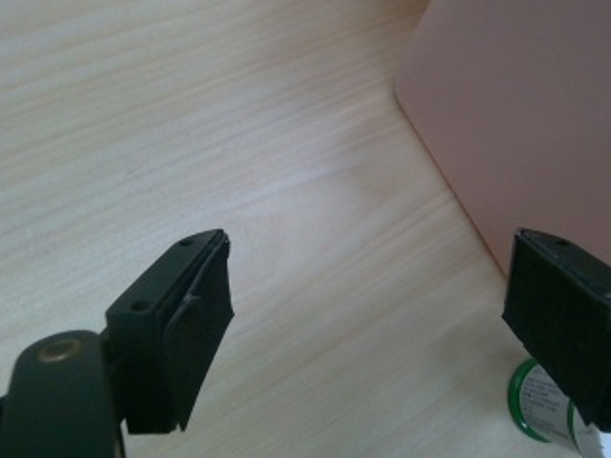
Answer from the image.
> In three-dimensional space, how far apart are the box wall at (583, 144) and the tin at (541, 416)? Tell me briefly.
Roughly 120mm.
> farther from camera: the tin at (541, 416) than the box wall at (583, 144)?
Yes
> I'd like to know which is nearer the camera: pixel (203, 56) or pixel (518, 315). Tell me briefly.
Pixel (518, 315) is nearer.
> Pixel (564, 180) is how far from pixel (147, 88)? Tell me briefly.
175mm
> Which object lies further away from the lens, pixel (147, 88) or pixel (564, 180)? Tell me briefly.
I'd go with pixel (147, 88).
